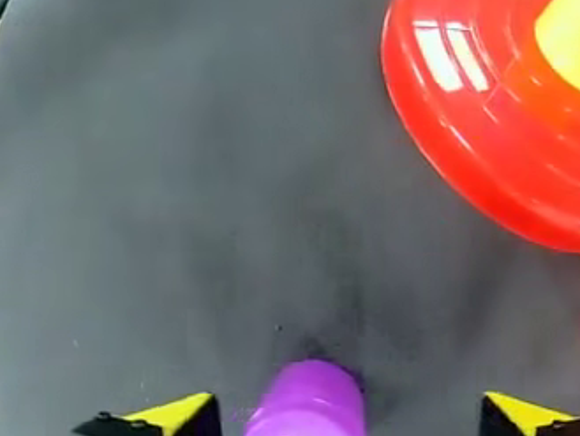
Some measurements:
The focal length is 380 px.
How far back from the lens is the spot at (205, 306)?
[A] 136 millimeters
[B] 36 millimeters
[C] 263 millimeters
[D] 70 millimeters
[A] 136 millimeters
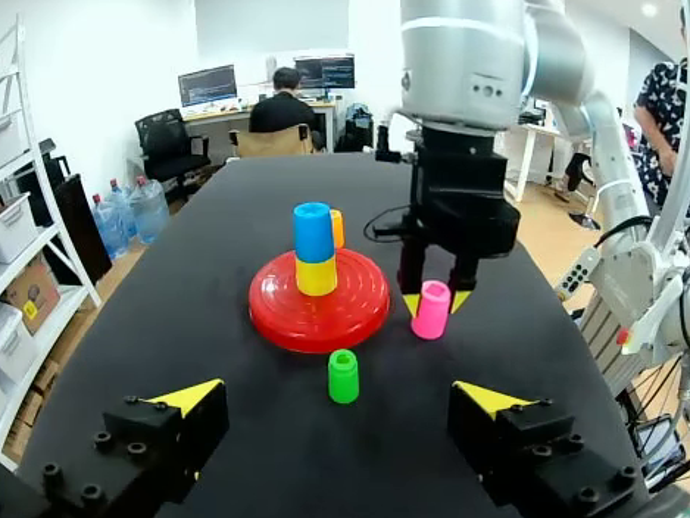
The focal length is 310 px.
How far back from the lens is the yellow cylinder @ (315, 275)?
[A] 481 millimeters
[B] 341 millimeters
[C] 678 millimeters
[B] 341 millimeters
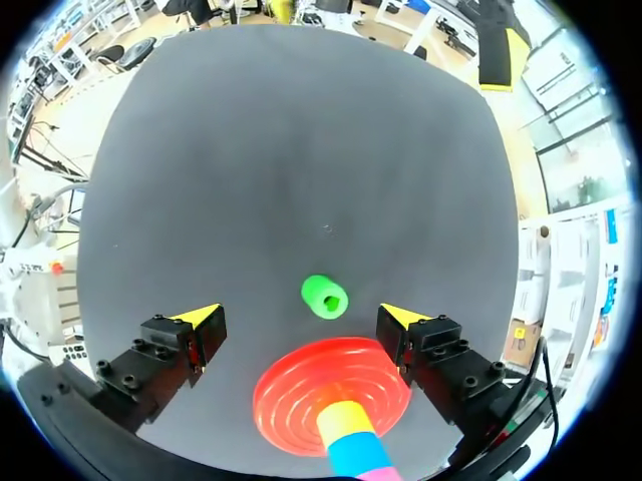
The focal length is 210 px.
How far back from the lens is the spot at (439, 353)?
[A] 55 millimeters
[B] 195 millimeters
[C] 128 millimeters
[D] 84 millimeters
[A] 55 millimeters
